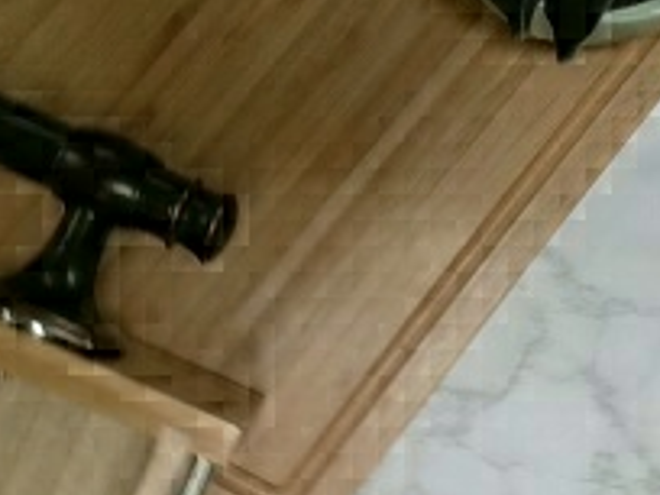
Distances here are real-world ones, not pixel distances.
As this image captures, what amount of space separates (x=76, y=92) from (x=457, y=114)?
0.496 ft

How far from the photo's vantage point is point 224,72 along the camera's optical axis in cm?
39.5

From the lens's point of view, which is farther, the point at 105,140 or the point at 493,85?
the point at 493,85

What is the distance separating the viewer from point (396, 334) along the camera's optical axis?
0.388 meters

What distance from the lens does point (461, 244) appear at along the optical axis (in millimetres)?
389

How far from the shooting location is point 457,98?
392mm

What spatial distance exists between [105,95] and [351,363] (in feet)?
0.471

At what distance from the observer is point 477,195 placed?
1.278 ft

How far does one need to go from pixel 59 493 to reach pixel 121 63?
0.165 metres

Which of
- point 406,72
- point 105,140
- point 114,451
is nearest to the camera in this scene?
point 105,140

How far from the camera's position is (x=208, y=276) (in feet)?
1.285

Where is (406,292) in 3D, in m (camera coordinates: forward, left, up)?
(0.389, -0.030, -0.018)

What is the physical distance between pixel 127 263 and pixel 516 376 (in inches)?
6.32

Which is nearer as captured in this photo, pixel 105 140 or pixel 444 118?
pixel 105 140

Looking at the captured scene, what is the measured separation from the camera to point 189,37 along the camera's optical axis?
396mm

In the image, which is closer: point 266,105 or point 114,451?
point 114,451

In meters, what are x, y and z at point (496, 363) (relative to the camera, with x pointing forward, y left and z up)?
(0.403, -0.067, -0.047)

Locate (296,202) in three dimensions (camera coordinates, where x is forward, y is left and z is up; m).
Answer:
(0.392, 0.013, 0.018)

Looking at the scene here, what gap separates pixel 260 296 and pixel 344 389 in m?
0.049

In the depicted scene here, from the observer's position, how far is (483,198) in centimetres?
38.9

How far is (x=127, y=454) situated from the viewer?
0.367 meters

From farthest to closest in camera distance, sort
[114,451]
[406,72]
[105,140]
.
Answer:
[406,72] > [114,451] > [105,140]

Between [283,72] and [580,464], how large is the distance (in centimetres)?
19.6
